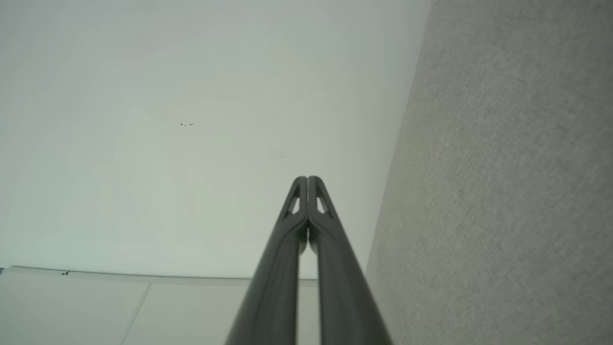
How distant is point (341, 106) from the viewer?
0.570 metres

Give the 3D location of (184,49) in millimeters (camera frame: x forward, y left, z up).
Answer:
(523, 275, 272)

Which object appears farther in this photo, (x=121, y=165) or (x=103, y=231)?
(x=103, y=231)

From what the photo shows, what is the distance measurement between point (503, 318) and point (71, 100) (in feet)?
3.110

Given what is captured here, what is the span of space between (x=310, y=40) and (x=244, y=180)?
43.0cm

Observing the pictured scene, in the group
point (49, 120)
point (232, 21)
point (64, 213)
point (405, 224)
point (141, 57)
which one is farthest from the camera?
point (64, 213)

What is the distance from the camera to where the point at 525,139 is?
0.480ft

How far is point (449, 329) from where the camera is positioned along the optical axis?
8.92 inches

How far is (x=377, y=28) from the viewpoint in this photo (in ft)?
1.552

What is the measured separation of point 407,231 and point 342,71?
369 mm

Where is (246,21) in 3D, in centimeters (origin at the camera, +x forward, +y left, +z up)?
(48.3, 12.4, 31.0)

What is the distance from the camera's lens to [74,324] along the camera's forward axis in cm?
74.5

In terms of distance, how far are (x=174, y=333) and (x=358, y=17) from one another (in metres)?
1.048

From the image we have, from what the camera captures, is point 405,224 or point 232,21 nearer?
point 405,224

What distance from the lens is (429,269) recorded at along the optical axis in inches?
10.59

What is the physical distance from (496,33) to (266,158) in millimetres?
568

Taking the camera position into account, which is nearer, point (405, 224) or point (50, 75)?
point (405, 224)

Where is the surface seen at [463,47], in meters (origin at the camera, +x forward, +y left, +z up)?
(0.209, -0.145, 0.112)

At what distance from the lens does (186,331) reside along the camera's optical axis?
0.762m

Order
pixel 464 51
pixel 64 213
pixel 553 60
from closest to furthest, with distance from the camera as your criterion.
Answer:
pixel 553 60, pixel 464 51, pixel 64 213

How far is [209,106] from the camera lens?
1.949 ft

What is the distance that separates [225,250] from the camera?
92.3 cm

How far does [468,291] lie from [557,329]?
0.078 m
